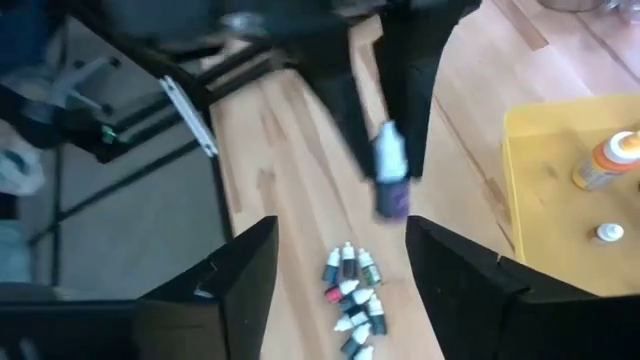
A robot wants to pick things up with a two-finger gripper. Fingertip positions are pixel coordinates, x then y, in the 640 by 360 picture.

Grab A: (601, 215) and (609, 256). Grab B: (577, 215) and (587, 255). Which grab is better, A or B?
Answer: A

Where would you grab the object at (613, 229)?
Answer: [[598, 219], [606, 252]]

